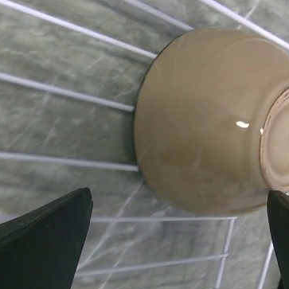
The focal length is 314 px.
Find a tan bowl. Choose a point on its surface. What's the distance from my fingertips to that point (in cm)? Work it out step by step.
Where the fingertips would meet: pixel (177, 196), depth ≈ 14.9 cm
Tan bowl: pixel (222, 120), depth ≈ 13.9 cm
Ahead = object depth - fingertip depth = 13.9 - 14.9 = -1.0 cm
Right of the fingertips ≈ 2.0 cm
Down from the fingertips ≈ -3.5 cm
Straight-line distance = sqrt(ahead^2 + right^2 + down^2) = sqrt((-1.0)^2 + 2.0^2 + (-3.5)^2) = 4.2 cm
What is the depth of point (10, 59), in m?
0.145
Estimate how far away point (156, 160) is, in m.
0.156
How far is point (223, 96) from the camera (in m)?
0.140
